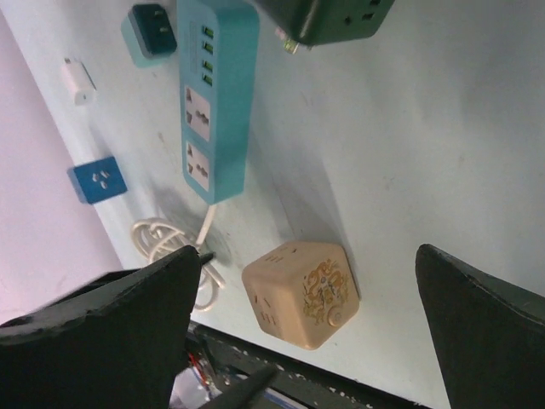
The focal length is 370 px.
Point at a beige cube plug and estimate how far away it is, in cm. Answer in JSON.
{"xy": [298, 281], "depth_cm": 22.9}
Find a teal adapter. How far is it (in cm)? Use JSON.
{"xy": [218, 23], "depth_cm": 21.8}
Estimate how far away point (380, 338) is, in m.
0.270
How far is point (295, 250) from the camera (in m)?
0.266
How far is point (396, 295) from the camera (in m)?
0.241
